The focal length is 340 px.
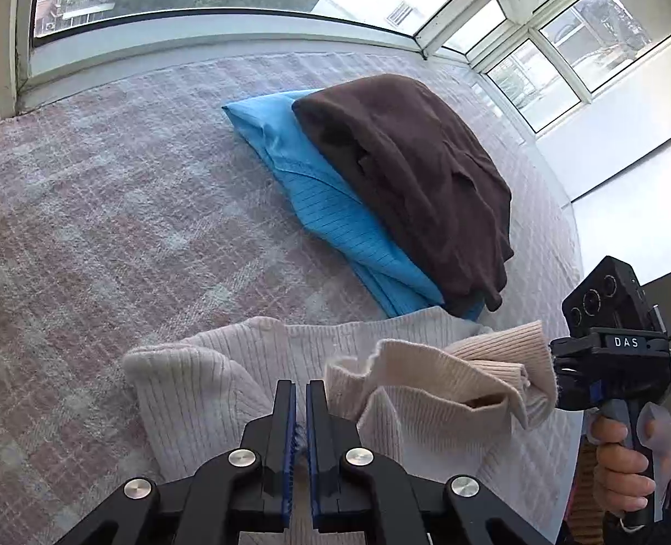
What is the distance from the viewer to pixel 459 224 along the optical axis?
0.253 meters

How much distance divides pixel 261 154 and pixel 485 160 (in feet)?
0.809

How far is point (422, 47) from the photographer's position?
68.5 cm

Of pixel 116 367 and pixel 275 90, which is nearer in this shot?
pixel 116 367

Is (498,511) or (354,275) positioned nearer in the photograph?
(498,511)

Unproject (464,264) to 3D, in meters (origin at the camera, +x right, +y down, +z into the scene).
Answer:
(0.099, -0.007, 0.248)

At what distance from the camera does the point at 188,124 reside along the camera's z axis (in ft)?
0.709

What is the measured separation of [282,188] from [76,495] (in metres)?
0.225

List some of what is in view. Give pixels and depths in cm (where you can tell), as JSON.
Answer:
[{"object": "folded brown garment", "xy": [405, 174], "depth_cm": 22.3}, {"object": "cream ribbed sweater", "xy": [202, 395]}, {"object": "pink plaid cover", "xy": [86, 236], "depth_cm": 14.8}]

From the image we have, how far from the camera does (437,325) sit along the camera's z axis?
0.239 metres

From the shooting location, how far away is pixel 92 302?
138 mm

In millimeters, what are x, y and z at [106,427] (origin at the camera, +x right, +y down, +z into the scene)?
(-104, 70, 118)

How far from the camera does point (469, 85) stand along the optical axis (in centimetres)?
85.0

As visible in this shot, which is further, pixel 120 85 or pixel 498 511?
pixel 120 85

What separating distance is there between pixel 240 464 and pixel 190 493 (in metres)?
0.015

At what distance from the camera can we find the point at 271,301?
194 millimetres

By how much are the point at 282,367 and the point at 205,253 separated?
3.08 inches

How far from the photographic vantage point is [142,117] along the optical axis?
19.7cm
